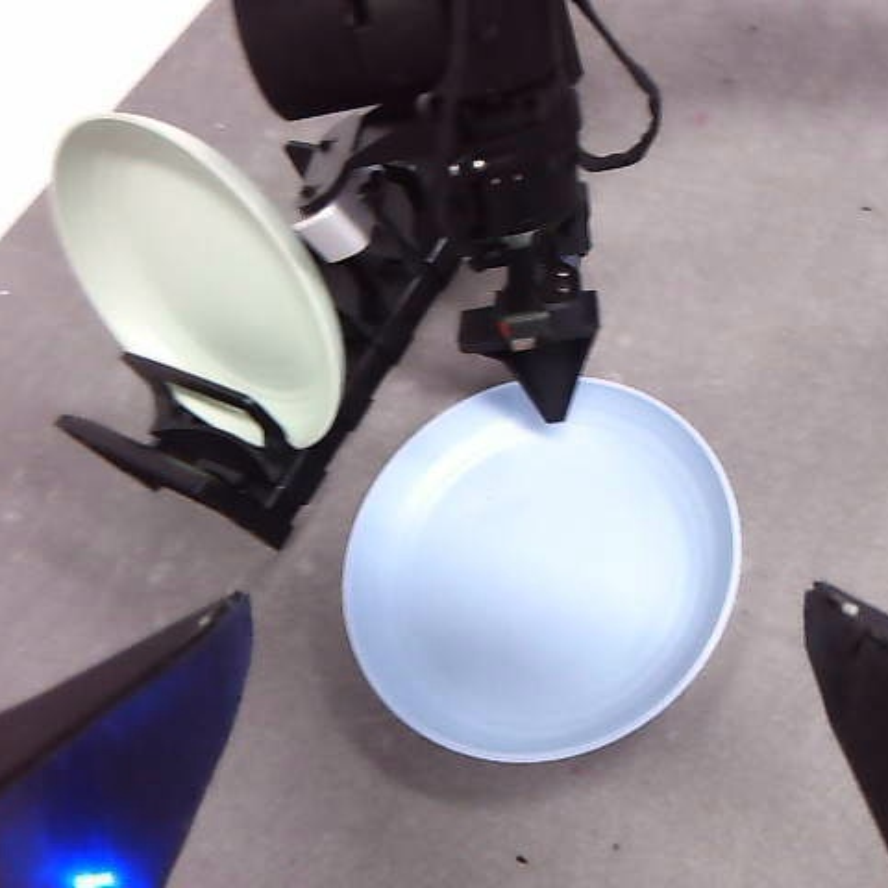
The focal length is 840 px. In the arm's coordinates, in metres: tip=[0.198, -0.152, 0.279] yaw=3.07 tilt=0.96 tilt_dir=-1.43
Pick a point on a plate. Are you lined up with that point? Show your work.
Plate: at (542, 572)
Going straight down, the gripper lands at: (727, 841)
Gap right in the image ≈ -0.074 m
Gap up in the image ≈ 0.126 m
Image right, in the arm's axes = (cos(yaw), sin(yaw)) = (cos(3.07), sin(3.07)) = (-0.997, 0.072)
Image up, in the arm's axes = (-sin(yaw), cos(yaw)) = (-0.072, -0.997)
Move = gap right · image right + gap up · image up = -0.074 · (-0.997, 0.072) + 0.126 · (-0.072, -0.997) = (0.065, -0.131) m
Goal = tip + move = (0.198, -0.152) + (0.065, -0.131) = (0.263, -0.283) m
Length of the move = √(0.065² + (-0.131)²) = 0.146 m
Lined up (within 0.02 m)? 0.146 ≥ 0.02, so no
